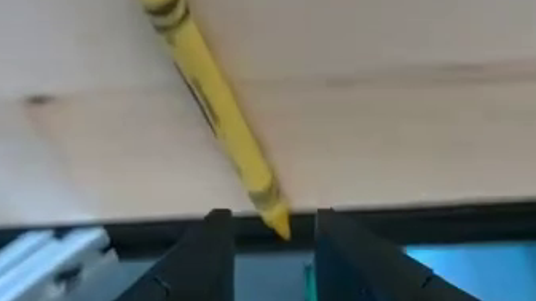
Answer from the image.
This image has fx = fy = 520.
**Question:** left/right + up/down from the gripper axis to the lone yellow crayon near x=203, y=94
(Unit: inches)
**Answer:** Shift it 0.7 inches to the left and 1.0 inches up.

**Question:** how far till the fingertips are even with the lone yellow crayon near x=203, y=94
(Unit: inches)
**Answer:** 0.9 inches from the fingertips.

